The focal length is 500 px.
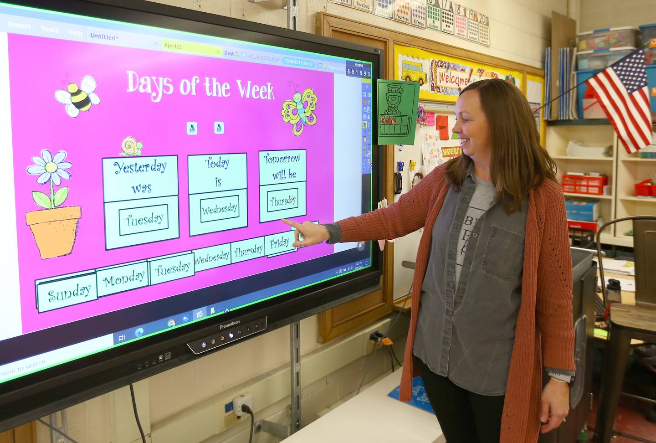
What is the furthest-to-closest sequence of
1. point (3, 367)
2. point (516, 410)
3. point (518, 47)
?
point (518, 47) > point (516, 410) > point (3, 367)

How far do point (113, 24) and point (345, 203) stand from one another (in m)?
1.03

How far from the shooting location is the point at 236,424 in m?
1.91

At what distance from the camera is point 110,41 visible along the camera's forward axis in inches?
48.4

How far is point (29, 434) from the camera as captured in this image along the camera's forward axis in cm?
134

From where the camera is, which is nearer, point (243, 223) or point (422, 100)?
point (243, 223)

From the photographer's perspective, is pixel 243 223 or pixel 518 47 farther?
pixel 518 47

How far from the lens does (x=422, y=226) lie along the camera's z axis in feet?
5.36

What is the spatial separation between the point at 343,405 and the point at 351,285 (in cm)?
48

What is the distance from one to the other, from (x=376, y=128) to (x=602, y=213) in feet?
9.79

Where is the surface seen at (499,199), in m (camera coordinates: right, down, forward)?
(0.47, -0.06, 1.39)

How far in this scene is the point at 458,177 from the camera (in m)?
1.50

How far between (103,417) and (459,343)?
1.07 metres

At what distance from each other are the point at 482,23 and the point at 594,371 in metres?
2.30

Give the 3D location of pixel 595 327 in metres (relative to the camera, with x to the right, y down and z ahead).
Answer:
(1.31, 0.52, 2.48)

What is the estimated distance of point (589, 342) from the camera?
2088 mm

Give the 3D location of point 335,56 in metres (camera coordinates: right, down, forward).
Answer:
(0.03, -0.61, 1.86)

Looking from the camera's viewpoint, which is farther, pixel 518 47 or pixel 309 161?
pixel 518 47

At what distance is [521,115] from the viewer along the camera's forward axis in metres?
1.38

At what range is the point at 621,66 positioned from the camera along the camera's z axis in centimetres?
309

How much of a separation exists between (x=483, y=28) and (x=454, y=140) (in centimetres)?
81

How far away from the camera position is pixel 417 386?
2232 mm

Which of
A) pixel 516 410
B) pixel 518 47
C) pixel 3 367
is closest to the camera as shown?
pixel 3 367
